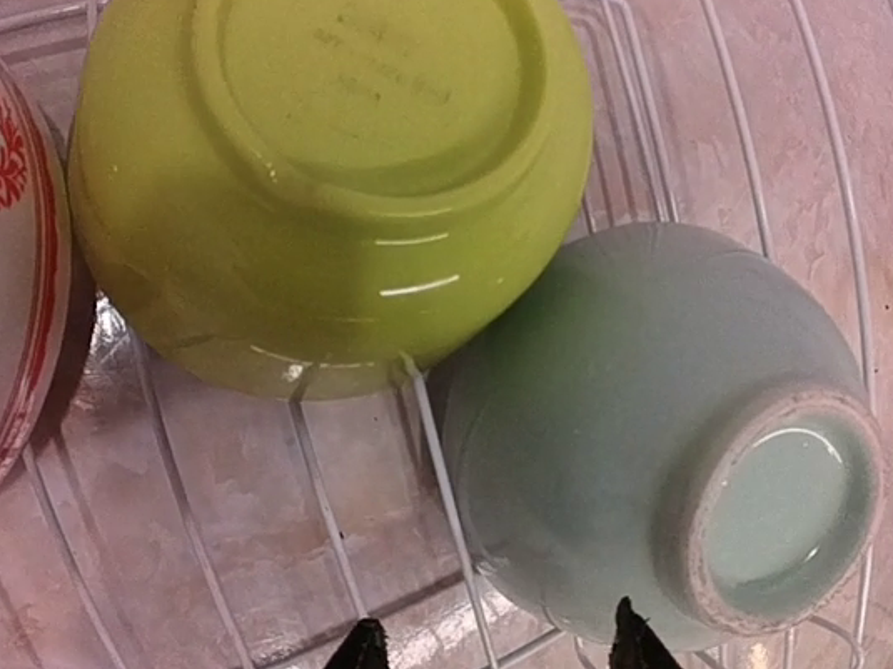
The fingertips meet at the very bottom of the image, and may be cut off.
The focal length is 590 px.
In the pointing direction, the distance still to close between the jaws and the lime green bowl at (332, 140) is 2 centimetres.
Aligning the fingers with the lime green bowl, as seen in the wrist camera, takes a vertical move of 8 centimetres up.
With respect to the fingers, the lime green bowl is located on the left.
